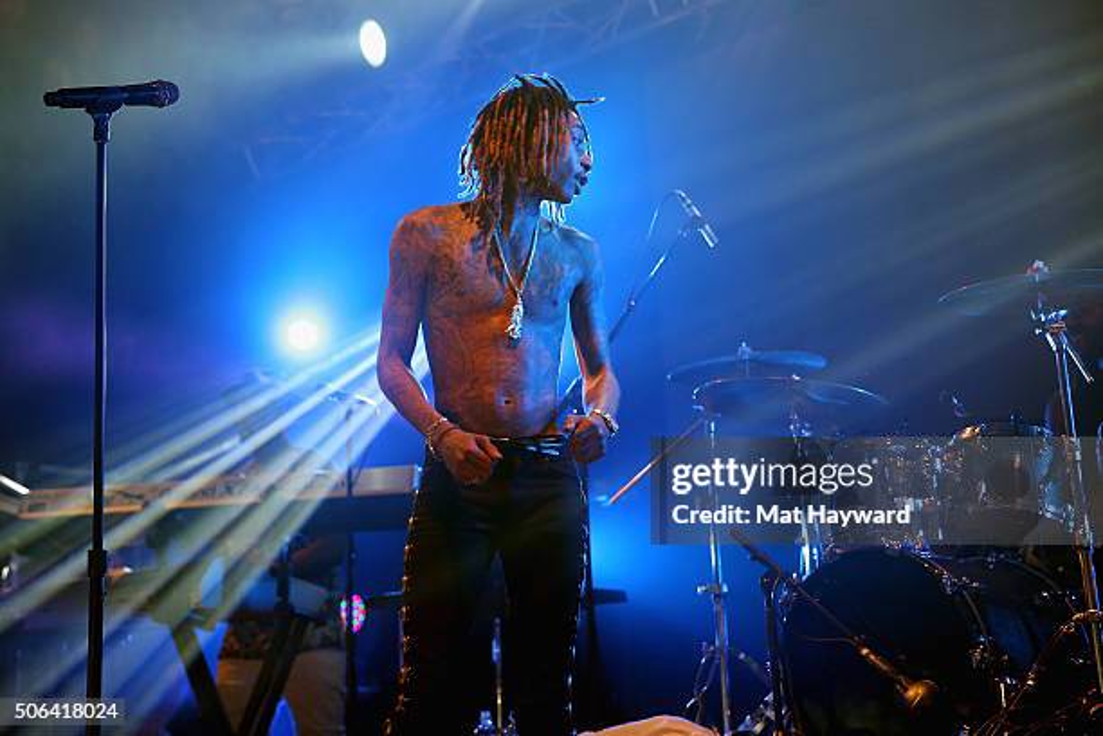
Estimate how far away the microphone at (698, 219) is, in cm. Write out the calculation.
Edge pixels: (674, 190), (715, 247)
Physical span across the view: about 35.4 cm
Span in the image = sqrt((715 - 674)^2 + (247 - 190)^2) = 70 px
Focal length: about 1010 px
Distance = focal length * physical span / span in the image = 1010 * 35.4 / 70 = 510.8 cm
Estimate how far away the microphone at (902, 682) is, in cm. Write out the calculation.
Edge pixels: (855, 647), (935, 693)
Physical span across the view: about 39.0 cm
Span in the image = sqrt((935 - 855)^2 + (693 - 647)^2) = 92 px
Distance = focal length * physical span / span in the image = 1010 * 39.0 / 92 = 428.2 cm
